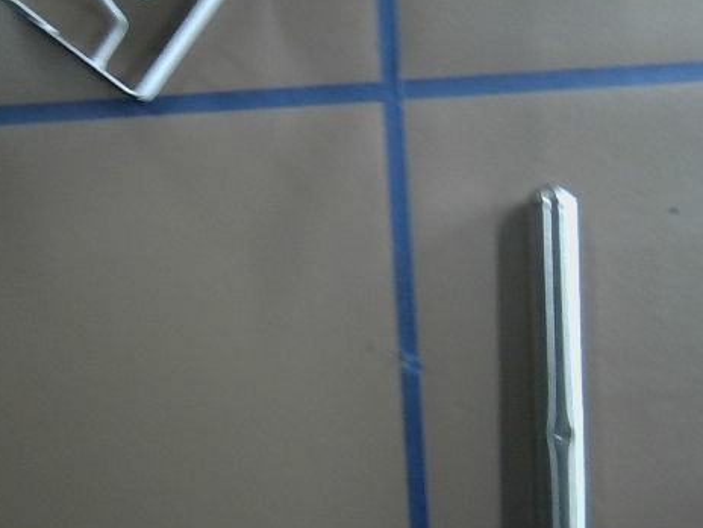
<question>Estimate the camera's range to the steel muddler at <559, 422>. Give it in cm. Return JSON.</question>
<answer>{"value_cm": 35}</answer>
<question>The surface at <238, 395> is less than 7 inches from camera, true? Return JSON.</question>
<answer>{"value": false}</answer>
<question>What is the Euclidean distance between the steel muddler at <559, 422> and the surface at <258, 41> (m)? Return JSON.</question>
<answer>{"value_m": 0.24}</answer>
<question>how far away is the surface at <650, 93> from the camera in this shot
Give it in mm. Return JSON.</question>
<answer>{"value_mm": 357}</answer>
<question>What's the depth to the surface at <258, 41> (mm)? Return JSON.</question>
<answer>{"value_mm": 360}</answer>
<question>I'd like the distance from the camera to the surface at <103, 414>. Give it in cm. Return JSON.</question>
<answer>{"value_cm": 36}</answer>
